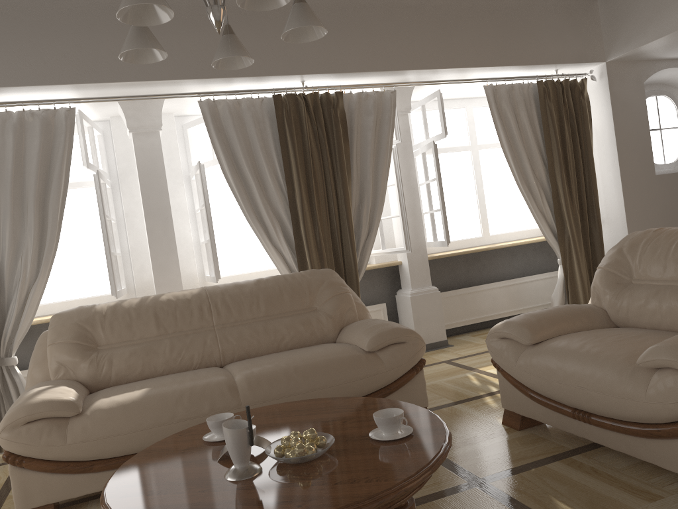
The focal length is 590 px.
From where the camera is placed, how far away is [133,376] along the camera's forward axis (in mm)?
3215

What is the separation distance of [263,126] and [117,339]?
1.92m

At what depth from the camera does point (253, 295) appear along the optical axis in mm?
3588

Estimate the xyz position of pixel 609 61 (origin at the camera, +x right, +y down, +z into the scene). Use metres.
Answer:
(2.42, -1.72, 5.25)

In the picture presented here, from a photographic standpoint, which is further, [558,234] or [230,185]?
[558,234]

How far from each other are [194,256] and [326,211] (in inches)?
48.4

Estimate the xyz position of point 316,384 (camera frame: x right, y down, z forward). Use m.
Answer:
(-0.12, 0.67, 3.00)

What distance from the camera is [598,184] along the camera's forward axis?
217 inches

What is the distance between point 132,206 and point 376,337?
8.42 feet

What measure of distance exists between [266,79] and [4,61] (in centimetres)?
168

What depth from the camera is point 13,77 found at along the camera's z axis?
3.67m

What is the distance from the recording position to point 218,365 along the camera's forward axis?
340cm

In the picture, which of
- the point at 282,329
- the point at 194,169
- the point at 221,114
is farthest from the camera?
the point at 194,169

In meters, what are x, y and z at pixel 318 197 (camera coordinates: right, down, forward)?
(-0.15, -0.43, 4.44)

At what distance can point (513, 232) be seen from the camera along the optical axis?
19.9ft

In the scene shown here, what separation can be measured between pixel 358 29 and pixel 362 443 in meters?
3.42

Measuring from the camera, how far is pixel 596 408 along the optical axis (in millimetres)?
2350

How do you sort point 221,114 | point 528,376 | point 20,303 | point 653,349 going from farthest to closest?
1. point 221,114
2. point 20,303
3. point 528,376
4. point 653,349

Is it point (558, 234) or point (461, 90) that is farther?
point (461, 90)

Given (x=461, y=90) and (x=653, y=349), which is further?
(x=461, y=90)

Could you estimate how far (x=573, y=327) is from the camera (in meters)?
2.85

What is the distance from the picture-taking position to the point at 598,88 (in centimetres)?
536

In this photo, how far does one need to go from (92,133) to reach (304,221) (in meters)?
1.74
